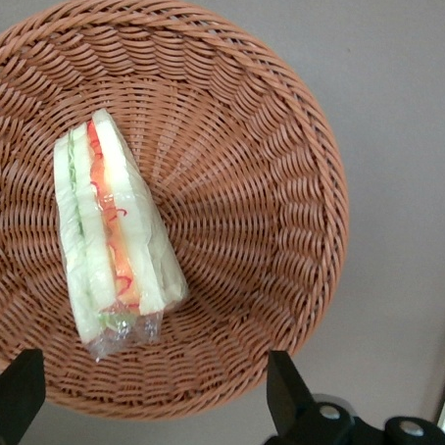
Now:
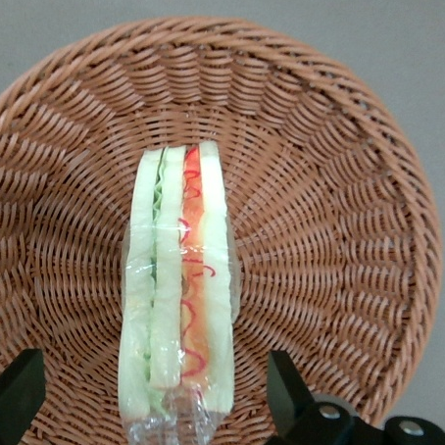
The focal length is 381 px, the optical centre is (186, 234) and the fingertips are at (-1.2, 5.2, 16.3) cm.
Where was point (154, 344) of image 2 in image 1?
[92, 282]
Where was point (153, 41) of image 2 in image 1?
[39, 34]
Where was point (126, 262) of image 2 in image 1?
[60, 230]
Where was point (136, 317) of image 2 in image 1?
[74, 267]
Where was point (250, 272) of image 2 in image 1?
[193, 219]
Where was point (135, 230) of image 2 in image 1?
[60, 205]
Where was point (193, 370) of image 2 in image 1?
[123, 288]
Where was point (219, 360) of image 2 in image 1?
[142, 275]
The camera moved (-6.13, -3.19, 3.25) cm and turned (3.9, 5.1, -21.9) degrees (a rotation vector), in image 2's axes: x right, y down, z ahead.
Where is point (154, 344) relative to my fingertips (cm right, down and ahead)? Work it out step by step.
Match in image 1: (92, 282)
Lens distortion: small
Without the rotation = (92, 282) rotated by (-3.9, -5.1, 21.9) degrees = (38, 263)
Disparity in x = 38 - 154 = -116 px
Pixels from centre = 38 - 186 = -148 px
Depth = (focal length * move right - pixels from centre * move ahead) / disparity = (381 * (-6.13) - (-148) * 3.25) / (-116) = (-2335.53 - (-481)) / (-116) = -1854.53 / (-116) = 16.0 cm
Right of the camera = (x - centre x) * depth / focal length = (154 - 186) * 16.0 / 381 = -1.3 cm
Down from the camera = (y - centre y) * depth / focal length = (344 - 234) * 16.0 / 381 = 4.6 cm
Offset = (right, down, depth) - fingertips = (-1.3, 4.6, 16.0) - (-1.2, 5.2, 16.3) = (-0.1, -0.6, -0.3) cm
Is that point where the fingertips would close? yes
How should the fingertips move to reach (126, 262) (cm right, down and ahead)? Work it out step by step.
Match in image 1: (60, 230)
Lens distortion: small
Without the rotation = (60, 230) rotated by (-3.9, -5.1, 21.9) degrees = (28, 201)
Disparity in x = 28 - 126 = -98 px
Pixels from centre = 28 - 186 = -158 px
Depth = (focal length * move right - pixels from centre * move ahead) / disparity = (381 * (-6.13) - (-158) * 3.25) / (-98) = (-2335.53 - (-513.5)) / (-98) = -1822.03 / (-98) = 18.6 cm
Right of the camera = (x - centre x) * depth / focal length = (126 - 186) * 18.6 / 381 = -2.9 cm
Down from the camera = (y - centre y) * depth / focal length = (262 - 234) * 18.6 / 381 = 1.4 cm
Offset = (right, down, depth) - fingertips = (-2.9, 1.4, 18.6) - (-1.2, 5.2, 16.3) = (-1.7, -3.8, 2.3) cm
Is that point where the fingertips would close? no
